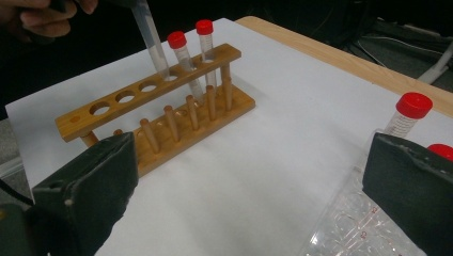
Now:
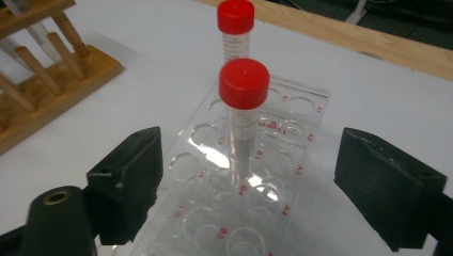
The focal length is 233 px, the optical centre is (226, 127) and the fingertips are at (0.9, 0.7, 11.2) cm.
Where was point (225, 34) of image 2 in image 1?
[404, 116]
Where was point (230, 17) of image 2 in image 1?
[413, 107]
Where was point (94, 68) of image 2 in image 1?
[236, 102]
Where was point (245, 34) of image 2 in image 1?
[419, 118]
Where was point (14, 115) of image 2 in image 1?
[183, 130]
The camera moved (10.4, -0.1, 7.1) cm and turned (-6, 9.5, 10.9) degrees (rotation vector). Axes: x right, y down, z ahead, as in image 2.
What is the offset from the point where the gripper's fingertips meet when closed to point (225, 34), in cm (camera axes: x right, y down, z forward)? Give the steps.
Same point in image 1: (404, 116)
Lens distortion: small
Corrected for the turn = (404, 116) rotated by (6, -9.5, -10.9) degrees = (345, 66)
Parallax in x = 345 - 225 = 120 px
Pixels from centre = 345 - 226 = 119 px
Depth = (focal length * move right - pixels from centre * move ahead) / parallax = (233 * 10.4 - 119 * 7.1) / 120 = (2423.2 - 844.9) / 120 = 1578.3 / 120 = 13.2 cm
Right of the camera = (x - centre x) * depth / focal length = (225 - 226) * 13.2 / 233 = -0.1 cm
Down from the camera = (y - centre y) * depth / focal length = (34 - 127) * 13.2 / 233 = -5.3 cm
From the fingertips = (right, down, depth) - fingertips = (-0.1, -5.3, 13.2) - (0.9, 0.7, 11.2) = (-1.0, -6.0, 2.0) cm
Would closing now pinch that exact spot? no
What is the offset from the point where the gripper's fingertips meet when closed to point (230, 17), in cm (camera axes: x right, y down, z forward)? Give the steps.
Same point in image 1: (413, 107)
Lens distortion: small
Corrected for the turn = (413, 107) rotated by (6, -9.5, -10.9) degrees = (351, 57)
Parallax in x = 351 - 230 = 121 px
Pixels from centre = 351 - 226 = 125 px
Depth = (focal length * move right - pixels from centre * move ahead) / parallax = (233 * 10.4 - 125 * 7.1) / 121 = (2423.2 - 887.5) / 121 = 1535.7 / 121 = 12.7 cm
Right of the camera = (x - centre x) * depth / focal length = (230 - 226) * 12.7 / 233 = 0.2 cm
Down from the camera = (y - centre y) * depth / focal length = (17 - 127) * 12.7 / 233 = -6.0 cm
From the fingertips = (right, down, depth) - fingertips = (0.2, -6.0, 12.7) - (0.9, 0.7, 11.2) = (-0.7, -6.7, 1.5) cm
Would closing now pinch that exact spot? no
